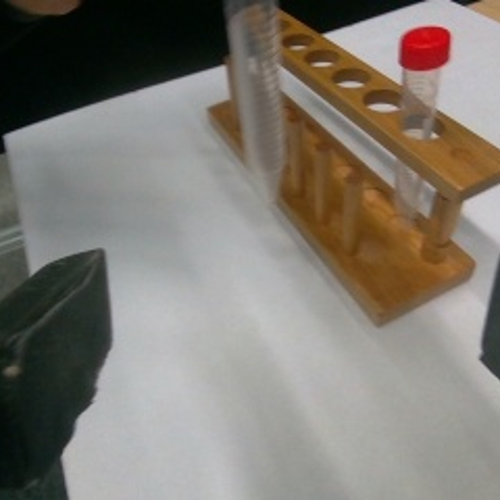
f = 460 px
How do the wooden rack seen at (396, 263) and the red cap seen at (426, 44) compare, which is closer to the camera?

Pretty sure it's the red cap.

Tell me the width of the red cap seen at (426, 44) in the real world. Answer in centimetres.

My estimate is 1.9 centimetres.

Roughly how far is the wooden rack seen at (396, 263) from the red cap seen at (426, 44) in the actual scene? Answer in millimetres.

Best guess: 119 millimetres.

